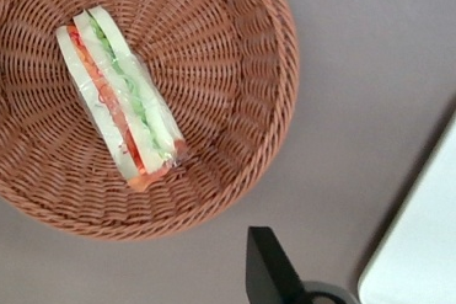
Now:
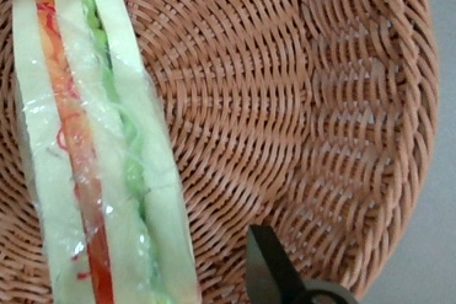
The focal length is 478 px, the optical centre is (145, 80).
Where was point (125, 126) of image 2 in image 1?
[128, 84]
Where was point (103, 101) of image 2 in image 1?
[115, 75]
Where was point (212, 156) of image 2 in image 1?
[189, 83]
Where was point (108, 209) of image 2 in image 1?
[129, 122]
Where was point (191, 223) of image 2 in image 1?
[190, 123]
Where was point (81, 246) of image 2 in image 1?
[121, 141]
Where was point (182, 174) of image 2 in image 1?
[176, 97]
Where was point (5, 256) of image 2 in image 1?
[95, 169]
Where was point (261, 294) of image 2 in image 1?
on the gripper
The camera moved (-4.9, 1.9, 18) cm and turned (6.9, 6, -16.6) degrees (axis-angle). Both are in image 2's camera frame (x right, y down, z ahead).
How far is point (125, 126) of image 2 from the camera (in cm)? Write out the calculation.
In image 1: (128, 84)
Lens distortion: small
Corrected for the turn = (128, 84) rotated by (-6.9, -6, 16.6) degrees = (69, 129)
Parallax in x = 69 - 125 = -56 px
Pixels from centre = 69 - 145 = -76 px
Depth = (focal length × move right - pixels from centre × move ahead) / parallax = (478 × (-4.9) - (-76) × 18) / (-56) = (-2342.2 - (-1368)) / (-56) = -974.2 / (-56) = 17.4 cm
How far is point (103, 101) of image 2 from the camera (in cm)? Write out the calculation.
In image 1: (115, 75)
Lens distortion: small
Corrected for the turn = (115, 75) rotated by (-6.9, -6, 16.6) degrees = (59, 116)
Parallax in x = 59 - 103 = -44 px
Pixels from centre = 59 - 145 = -86 px
Depth = (focal length × move right - pixels from centre × move ahead) / parallax = (478 × (-4.9) - (-86) × 18) / (-44) = (-2342.2 - (-1548)) / (-44) = -794.2 / (-44) = 18.1 cm
